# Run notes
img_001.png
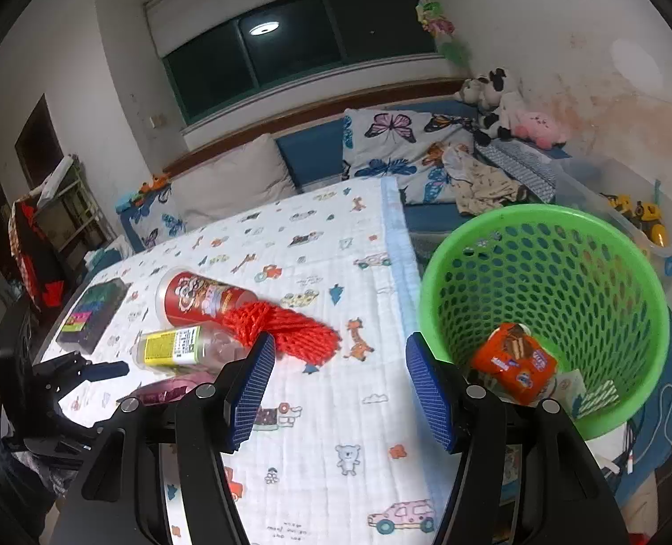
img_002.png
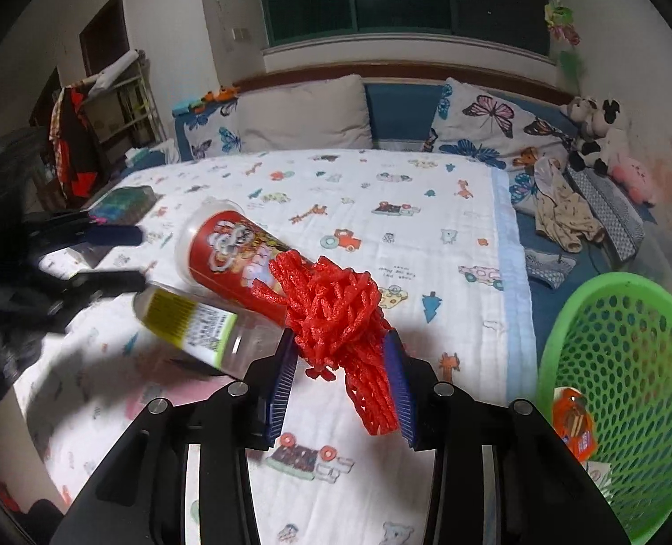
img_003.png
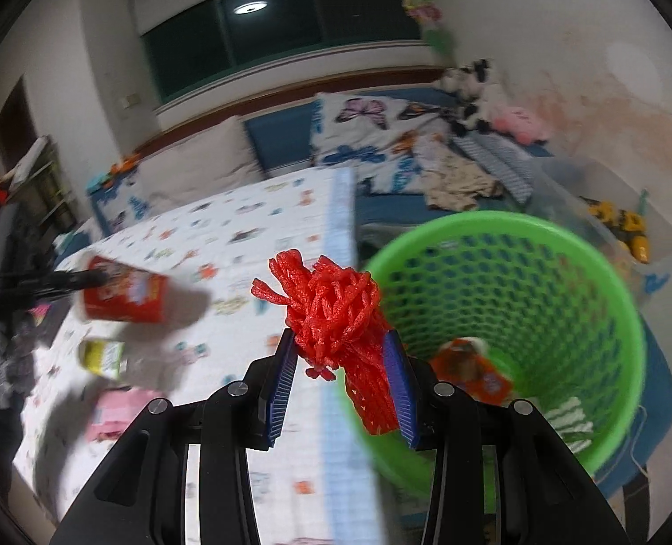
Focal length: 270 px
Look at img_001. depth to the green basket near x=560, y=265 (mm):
271
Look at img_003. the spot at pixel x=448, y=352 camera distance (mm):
291
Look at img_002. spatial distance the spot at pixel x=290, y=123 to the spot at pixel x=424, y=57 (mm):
1074
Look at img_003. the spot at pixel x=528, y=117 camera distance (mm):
692
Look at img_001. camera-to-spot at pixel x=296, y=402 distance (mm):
226
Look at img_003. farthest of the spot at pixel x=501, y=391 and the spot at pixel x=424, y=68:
spot at pixel x=424, y=68
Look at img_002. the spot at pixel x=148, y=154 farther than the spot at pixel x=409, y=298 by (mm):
1066
